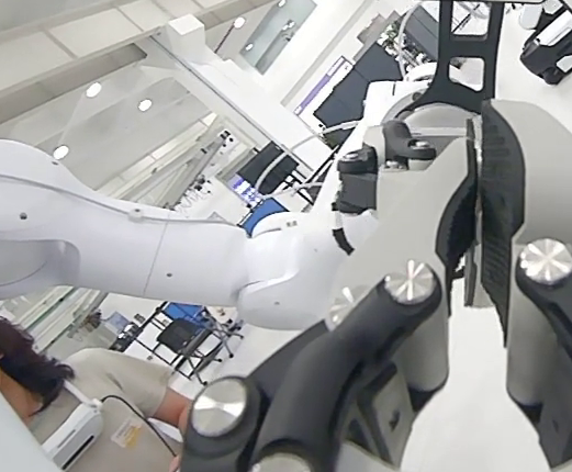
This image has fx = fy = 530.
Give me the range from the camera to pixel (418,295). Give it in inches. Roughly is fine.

3 in

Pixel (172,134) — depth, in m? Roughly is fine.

6.12 m

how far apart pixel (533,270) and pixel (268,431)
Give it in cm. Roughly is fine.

5 cm

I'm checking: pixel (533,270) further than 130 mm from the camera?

nope

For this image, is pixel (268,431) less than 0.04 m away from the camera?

nope

